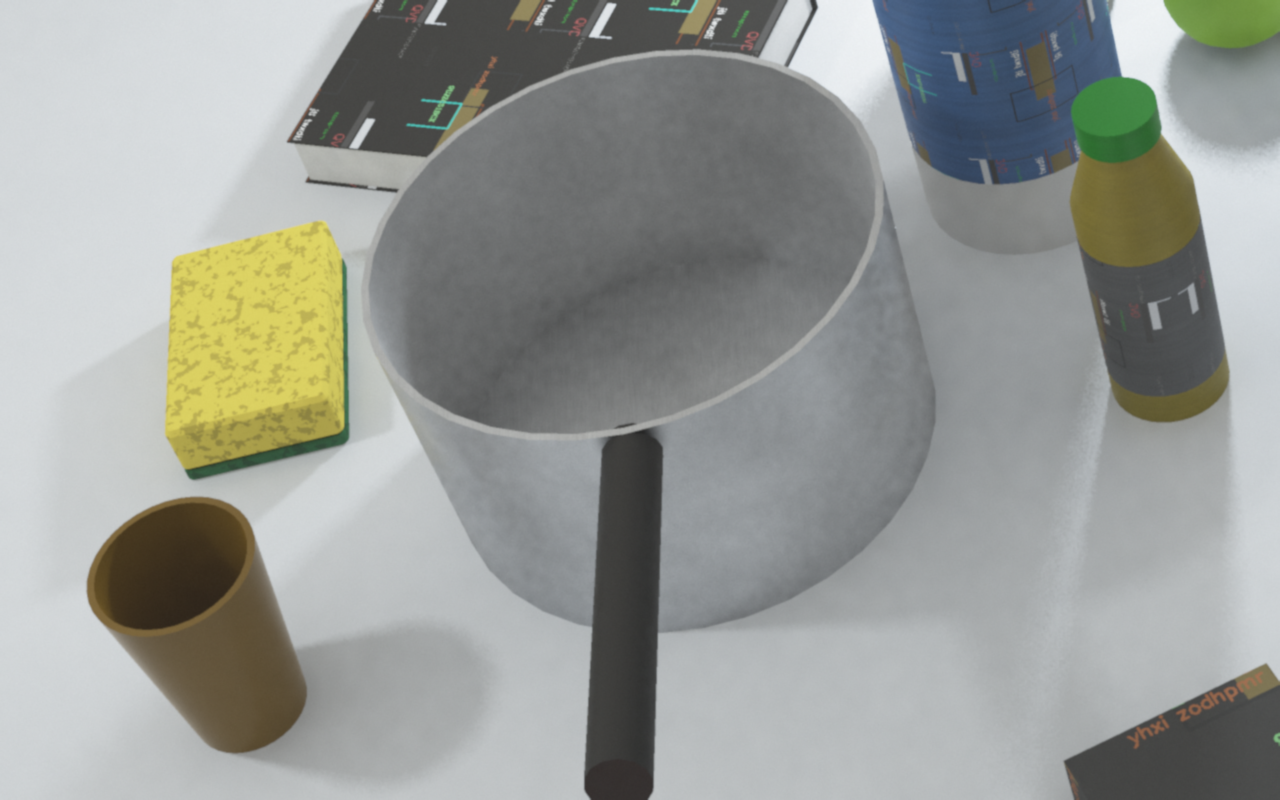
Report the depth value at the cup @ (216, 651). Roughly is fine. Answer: Depth: 117 cm.
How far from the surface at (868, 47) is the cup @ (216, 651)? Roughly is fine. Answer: Roughly 42 cm in a straight line.
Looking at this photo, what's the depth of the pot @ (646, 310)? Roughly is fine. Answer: The depth is 132 cm.
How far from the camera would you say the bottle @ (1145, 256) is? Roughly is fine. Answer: 114 cm from the camera.
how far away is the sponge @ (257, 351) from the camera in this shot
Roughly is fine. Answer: Estimated at 132 cm.
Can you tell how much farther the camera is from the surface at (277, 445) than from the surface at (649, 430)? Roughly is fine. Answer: Close to 19 cm.
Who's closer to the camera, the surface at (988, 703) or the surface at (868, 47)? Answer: That would be the surface at (988, 703).
